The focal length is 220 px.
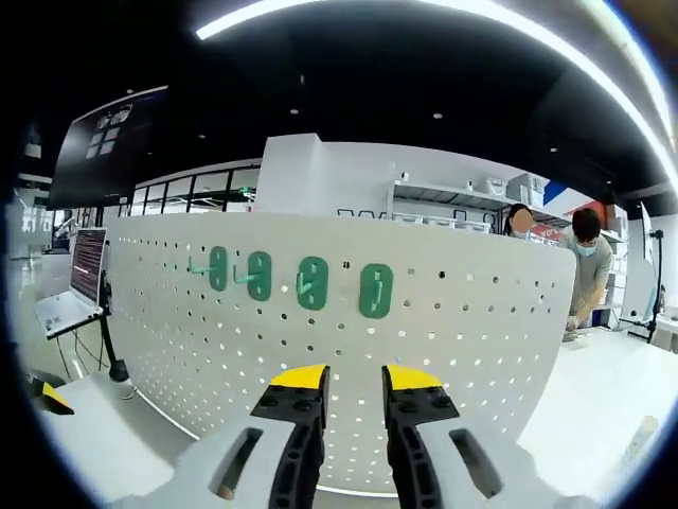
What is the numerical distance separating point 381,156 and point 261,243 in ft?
9.27

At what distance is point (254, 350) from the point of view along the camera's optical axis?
19.3 centimetres

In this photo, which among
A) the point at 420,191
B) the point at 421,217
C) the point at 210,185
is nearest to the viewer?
the point at 421,217

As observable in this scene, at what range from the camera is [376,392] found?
0.593 ft

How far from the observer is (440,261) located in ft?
0.56

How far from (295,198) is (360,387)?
2645mm

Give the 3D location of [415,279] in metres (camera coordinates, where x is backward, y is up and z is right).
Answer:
(-0.173, -0.015, 0.050)

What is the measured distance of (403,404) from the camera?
7.5 cm

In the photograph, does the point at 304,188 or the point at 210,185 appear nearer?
the point at 304,188

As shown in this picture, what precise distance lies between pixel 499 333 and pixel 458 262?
8.1 cm

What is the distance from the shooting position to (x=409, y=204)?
2558 mm

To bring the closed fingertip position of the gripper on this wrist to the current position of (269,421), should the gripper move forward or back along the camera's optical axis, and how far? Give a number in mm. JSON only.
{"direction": "back", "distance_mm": 75}

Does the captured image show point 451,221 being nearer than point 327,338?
No

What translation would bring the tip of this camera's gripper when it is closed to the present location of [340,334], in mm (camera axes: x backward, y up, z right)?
(-55, -7, -21)

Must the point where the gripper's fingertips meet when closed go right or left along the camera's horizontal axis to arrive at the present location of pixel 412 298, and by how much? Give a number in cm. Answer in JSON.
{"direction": "right", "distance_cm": 3.7}

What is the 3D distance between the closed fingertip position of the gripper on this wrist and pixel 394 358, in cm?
6.3

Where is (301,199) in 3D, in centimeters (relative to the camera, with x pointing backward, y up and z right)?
(-257.4, 73.0, -60.5)

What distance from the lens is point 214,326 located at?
0.653 feet

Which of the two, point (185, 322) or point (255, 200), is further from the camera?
point (255, 200)

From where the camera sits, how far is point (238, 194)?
3.52 meters

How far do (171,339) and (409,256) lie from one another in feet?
1.01

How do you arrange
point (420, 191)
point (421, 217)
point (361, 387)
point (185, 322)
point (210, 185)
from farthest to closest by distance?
1. point (210, 185)
2. point (420, 191)
3. point (421, 217)
4. point (185, 322)
5. point (361, 387)

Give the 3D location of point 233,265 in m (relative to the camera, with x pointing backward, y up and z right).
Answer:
(-0.192, -0.004, -0.112)

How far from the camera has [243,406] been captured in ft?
0.66

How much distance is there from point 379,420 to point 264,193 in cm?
289.0

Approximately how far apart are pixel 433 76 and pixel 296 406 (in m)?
2.35

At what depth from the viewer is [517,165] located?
2.40m
